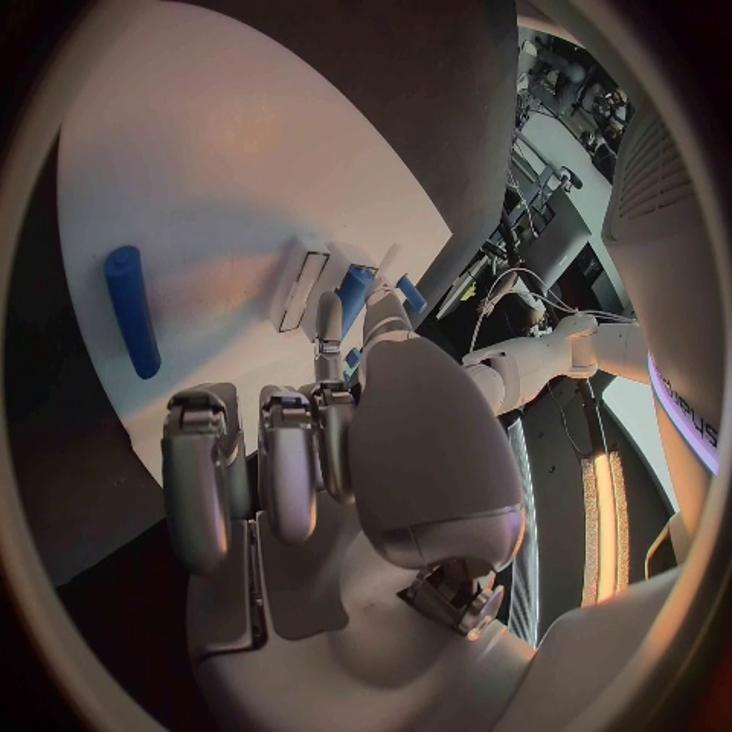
<question>please estimate depth for point column 263, row 378</question>
<answer>Around 19.0 centimeters.</answer>
<question>Camera distance of point column 252, row 173?</question>
<answer>Around 6.4 centimeters.</answer>
<question>Which is at a greater distance from the camera, point column 337, row 185 or point column 447, row 194?</question>
<answer>Point column 447, row 194.</answer>
<question>Point column 494, row 166 is it farther from camera than point column 311, row 231? Write 1 for yes and 0 for no.</question>
<answer>1</answer>
